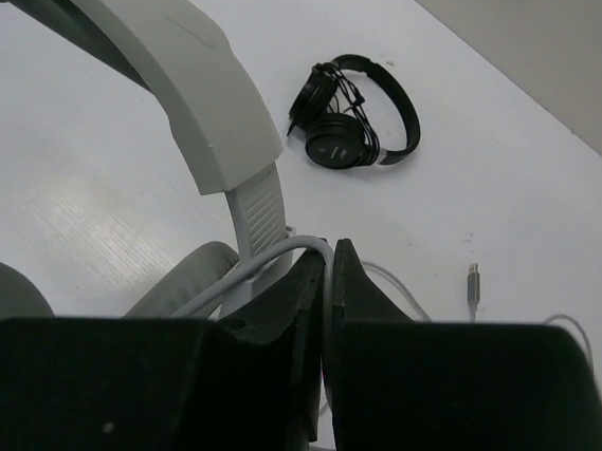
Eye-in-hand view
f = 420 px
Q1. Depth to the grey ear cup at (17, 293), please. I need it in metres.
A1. 0.188

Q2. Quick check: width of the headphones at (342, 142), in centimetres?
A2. 14.1

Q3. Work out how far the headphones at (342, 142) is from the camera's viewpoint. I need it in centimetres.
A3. 45.8

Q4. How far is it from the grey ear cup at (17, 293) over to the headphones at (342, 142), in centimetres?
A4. 32.3

